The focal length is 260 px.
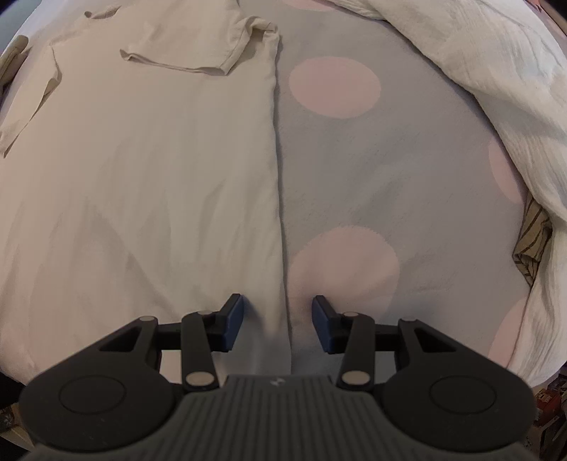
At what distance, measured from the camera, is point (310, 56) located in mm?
177

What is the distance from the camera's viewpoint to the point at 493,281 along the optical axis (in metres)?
0.15

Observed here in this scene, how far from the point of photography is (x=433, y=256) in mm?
151

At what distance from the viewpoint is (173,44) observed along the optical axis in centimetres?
18.4

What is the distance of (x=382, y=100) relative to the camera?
0.17 metres

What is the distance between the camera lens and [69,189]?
0.565 ft

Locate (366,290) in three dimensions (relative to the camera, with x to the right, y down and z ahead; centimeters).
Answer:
(5.2, 2.8, 15.1)

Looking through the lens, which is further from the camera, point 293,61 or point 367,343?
point 293,61

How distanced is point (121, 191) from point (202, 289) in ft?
0.32

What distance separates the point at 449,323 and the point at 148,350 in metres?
0.17

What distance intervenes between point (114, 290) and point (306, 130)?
6.83 inches

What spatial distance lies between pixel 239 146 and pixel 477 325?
20.8 centimetres

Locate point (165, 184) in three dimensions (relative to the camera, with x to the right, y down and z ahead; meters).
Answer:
(-0.079, -0.040, 0.168)

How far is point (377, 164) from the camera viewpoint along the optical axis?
160 millimetres

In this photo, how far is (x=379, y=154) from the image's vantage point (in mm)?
161

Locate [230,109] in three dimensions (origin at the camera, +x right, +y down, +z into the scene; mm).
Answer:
(-36, -96, 172)

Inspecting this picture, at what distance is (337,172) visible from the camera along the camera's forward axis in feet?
0.53

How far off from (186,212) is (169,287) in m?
0.05

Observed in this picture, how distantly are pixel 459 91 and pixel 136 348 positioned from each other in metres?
0.28

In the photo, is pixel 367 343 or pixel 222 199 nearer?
pixel 367 343

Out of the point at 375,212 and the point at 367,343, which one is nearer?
the point at 367,343
